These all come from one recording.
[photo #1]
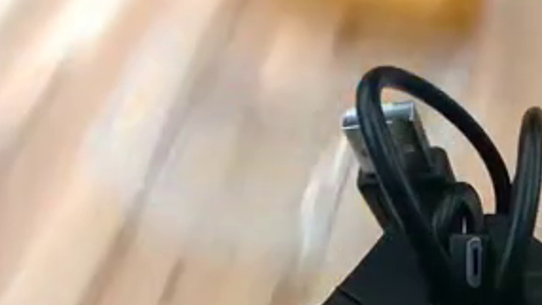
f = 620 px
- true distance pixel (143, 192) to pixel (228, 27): 15.6 centimeters
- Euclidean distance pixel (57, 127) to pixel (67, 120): 0.8 centimeters
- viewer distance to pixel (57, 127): 46.5 centimeters
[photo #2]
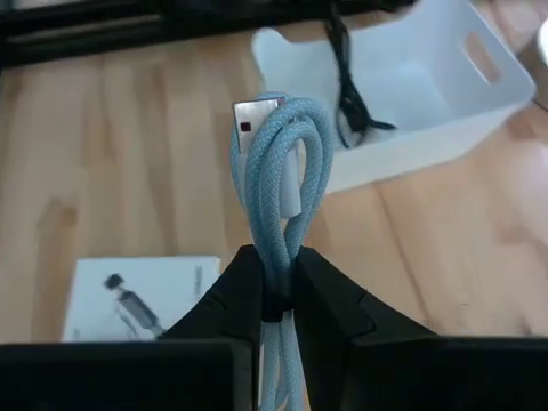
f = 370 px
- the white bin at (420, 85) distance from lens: 39.0 centimeters
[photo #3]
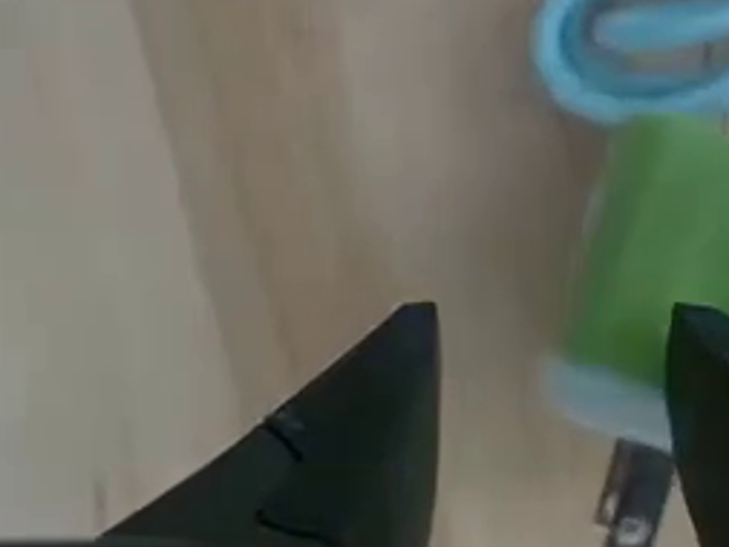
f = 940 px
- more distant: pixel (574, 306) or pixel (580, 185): pixel (580, 185)
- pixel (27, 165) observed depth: 15.4 centimeters
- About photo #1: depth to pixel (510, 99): 43.8 centimeters
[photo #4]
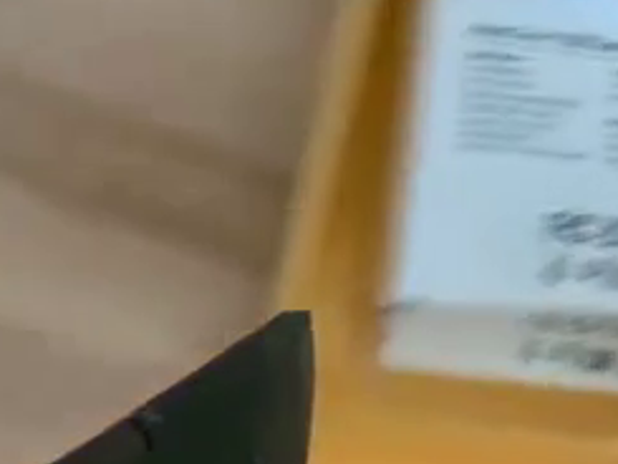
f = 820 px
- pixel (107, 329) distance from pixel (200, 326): 2.2 centimeters
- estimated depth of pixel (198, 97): 19.4 centimeters
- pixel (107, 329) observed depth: 20.6 centimeters
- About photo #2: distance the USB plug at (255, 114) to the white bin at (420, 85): 34.7 centimeters
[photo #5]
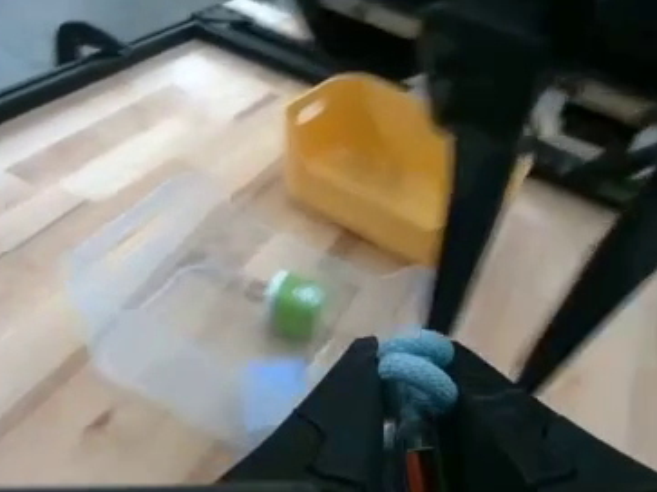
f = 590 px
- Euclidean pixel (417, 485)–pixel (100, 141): 52.5 centimeters
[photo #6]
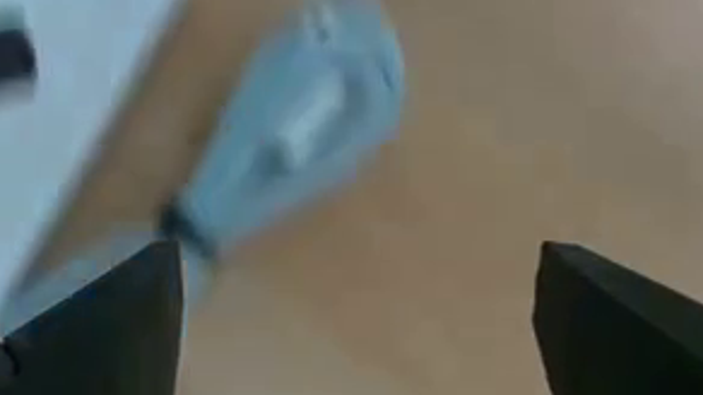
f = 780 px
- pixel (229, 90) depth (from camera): 15.4 centimeters
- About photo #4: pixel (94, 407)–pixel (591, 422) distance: 13.1 centimeters
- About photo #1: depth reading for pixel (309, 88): 46.3 centimeters
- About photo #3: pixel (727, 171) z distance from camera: 10.2 centimeters
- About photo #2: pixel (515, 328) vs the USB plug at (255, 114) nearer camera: the USB plug at (255, 114)
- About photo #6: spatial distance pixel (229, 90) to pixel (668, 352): 10.0 centimeters
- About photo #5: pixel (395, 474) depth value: 8.9 centimeters
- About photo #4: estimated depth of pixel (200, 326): 20.8 centimeters
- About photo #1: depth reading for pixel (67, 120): 46.7 centimeters
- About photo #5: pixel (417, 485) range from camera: 9.0 centimeters
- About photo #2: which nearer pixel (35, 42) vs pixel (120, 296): pixel (120, 296)
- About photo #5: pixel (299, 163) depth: 49.9 centimeters
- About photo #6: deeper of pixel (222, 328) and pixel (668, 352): pixel (222, 328)
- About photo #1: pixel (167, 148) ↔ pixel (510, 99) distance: 25.1 centimeters
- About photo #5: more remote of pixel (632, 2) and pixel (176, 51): pixel (176, 51)
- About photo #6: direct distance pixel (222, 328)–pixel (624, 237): 8.1 centimeters
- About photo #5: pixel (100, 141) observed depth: 54.7 centimeters
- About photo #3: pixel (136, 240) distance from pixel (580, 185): 6.9 centimeters
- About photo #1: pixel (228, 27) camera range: 50.5 centimeters
